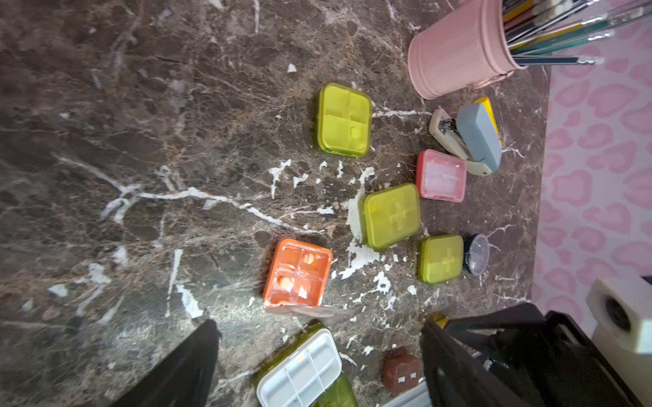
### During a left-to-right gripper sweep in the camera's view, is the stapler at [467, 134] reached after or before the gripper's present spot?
After

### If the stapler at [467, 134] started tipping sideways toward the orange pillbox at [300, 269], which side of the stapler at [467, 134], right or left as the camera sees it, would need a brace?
Left

